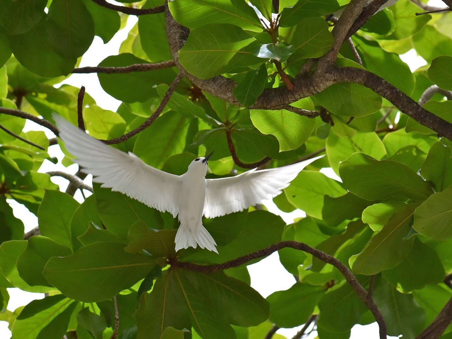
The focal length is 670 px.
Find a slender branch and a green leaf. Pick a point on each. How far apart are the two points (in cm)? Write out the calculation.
Slender branch: pixel (124, 68), depth ~ 190.4 cm
Green leaf: pixel (96, 271), depth ~ 165.2 cm
Difference across the image ~ 53.6 cm
Depth difference = 190.4 - 165.2 = 25.2 cm
Straight-line distance = sqrt(difference across the image**2 + depth difference**2) = sqrt(53.6**2 + 25.2**2) = 59.2 cm
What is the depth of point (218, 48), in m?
1.37
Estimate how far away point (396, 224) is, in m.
1.57
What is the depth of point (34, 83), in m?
2.24
